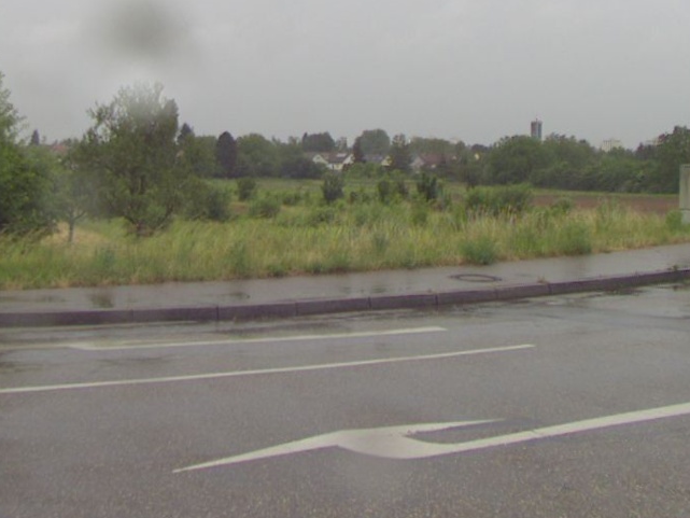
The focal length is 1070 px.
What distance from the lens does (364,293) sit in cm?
1315

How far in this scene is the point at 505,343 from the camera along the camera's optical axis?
1022cm

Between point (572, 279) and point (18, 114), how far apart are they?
14.5 metres

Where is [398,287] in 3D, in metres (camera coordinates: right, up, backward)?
(0.76, -0.39, -16.37)

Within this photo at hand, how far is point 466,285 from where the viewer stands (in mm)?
14038

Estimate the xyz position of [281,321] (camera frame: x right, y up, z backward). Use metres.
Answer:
(-0.72, -0.66, -11.87)

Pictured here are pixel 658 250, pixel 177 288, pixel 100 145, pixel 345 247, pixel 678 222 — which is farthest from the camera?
pixel 100 145

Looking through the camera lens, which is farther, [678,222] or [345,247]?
[678,222]

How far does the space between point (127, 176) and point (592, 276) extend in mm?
33696

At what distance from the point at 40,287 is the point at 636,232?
12377 millimetres

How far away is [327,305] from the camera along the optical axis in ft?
42.1

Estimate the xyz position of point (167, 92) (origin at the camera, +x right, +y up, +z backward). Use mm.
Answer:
(-7964, 7144, -46852)

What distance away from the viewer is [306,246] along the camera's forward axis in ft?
55.7

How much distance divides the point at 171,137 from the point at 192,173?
9.88 ft

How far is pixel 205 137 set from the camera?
161ft

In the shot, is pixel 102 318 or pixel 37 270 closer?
pixel 102 318

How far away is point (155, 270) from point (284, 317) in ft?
8.15

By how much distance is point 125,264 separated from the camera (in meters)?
14.8

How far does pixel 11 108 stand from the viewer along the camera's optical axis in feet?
81.8

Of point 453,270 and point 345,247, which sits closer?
point 453,270

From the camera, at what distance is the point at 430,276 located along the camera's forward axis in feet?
48.7

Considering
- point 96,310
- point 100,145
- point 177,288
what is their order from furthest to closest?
point 100,145
point 177,288
point 96,310

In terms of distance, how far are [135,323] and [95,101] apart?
37507 millimetres
